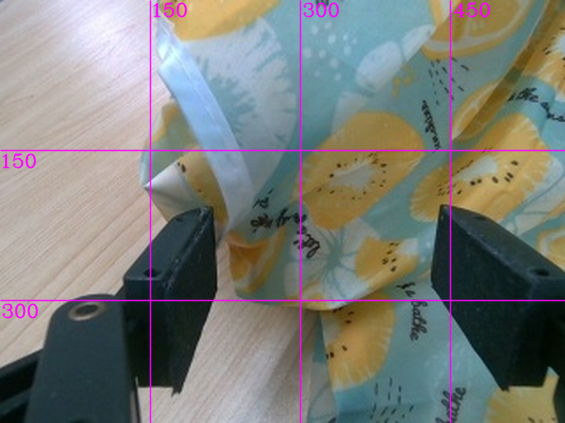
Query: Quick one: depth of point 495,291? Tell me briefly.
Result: About 7.5 cm from the camera.
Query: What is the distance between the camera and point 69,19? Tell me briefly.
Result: It's roughly 34.7 cm from the lens.
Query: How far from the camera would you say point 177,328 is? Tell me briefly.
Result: 7.5 cm from the camera.
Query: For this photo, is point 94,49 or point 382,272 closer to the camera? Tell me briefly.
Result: Point 382,272 is in front.
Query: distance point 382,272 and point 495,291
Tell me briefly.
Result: Roughly 6.6 cm in a straight line.
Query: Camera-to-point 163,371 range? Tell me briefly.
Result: About 7.2 cm.
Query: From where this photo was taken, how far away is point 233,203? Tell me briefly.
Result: The camera is 9.2 cm from point 233,203.
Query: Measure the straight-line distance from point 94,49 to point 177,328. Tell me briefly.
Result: I'd say 30.9 cm.
